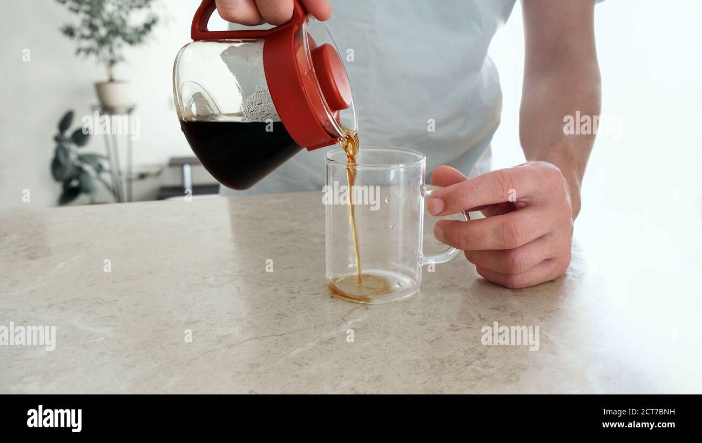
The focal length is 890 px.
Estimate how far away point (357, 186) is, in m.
0.644
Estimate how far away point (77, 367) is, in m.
0.572
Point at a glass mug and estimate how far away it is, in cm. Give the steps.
Pixel: (378, 224)
Endpoints: (377, 302), (378, 148)
Size in pixels = √((378 - 377)² + (302 - 148)²) = 154 px
True size ≈ 11.5 cm
Distance = focal length · true size / size in pixels = 890 · 11.5 / 154 = 66.5 cm
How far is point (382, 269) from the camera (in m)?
0.687
